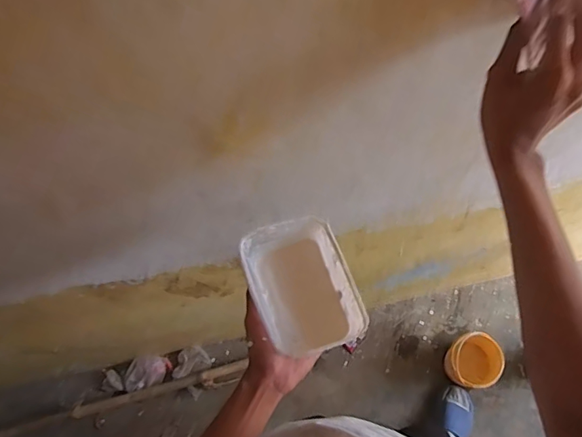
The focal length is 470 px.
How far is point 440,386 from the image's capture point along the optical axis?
148.1 cm

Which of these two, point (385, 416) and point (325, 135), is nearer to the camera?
point (325, 135)

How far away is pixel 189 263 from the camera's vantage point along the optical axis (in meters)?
0.94

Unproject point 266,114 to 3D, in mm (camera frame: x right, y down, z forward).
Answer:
(-24, -114, 541)

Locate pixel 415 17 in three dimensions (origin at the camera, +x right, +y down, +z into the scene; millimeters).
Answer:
(118, -189, 445)

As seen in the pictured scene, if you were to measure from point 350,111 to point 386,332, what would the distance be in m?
1.15

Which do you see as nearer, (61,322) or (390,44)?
(390,44)

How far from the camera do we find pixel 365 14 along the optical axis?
1.428ft

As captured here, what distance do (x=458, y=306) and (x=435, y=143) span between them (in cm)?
104.5

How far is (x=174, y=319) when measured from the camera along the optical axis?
1.23m

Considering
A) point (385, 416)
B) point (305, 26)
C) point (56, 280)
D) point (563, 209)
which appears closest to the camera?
point (305, 26)

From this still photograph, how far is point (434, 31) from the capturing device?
464 millimetres

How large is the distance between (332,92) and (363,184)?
237 mm

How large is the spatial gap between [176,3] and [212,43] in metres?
0.05

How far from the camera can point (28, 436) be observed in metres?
1.54

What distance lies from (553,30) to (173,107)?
363mm

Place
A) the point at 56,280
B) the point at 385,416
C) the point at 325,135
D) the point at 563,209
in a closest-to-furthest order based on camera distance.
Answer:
the point at 325,135
the point at 56,280
the point at 563,209
the point at 385,416

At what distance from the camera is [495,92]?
16.38 inches

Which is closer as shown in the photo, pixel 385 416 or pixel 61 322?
pixel 61 322

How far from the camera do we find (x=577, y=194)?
942mm

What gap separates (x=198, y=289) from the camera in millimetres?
1058

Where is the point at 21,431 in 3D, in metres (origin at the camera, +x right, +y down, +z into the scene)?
(-0.810, 0.651, 1.542)

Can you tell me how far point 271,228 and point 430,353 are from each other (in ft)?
3.69
